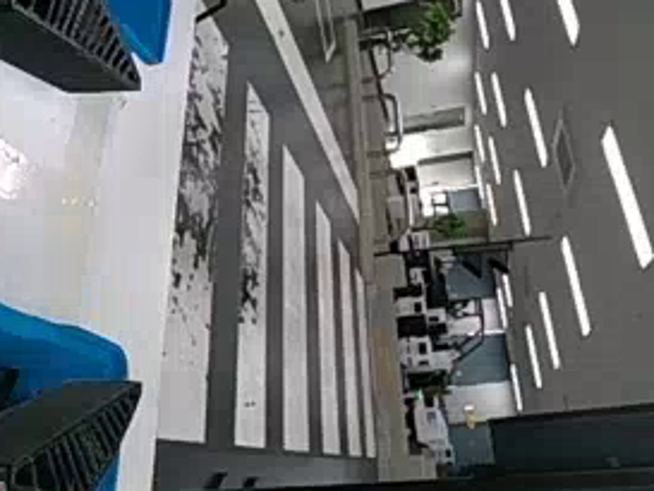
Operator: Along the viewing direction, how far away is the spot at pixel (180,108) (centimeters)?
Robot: Depth: 77.1 cm.
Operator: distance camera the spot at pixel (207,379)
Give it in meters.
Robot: The depth is 2.352 m.
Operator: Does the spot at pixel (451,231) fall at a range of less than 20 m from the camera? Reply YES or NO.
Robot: YES
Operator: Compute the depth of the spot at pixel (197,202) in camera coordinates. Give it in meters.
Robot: It's roughly 2.488 m from the lens.
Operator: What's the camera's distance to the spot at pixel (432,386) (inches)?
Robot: 386.3 in or so.
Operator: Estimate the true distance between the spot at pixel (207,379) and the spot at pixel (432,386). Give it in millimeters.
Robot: Around 8135 mm, point to point.
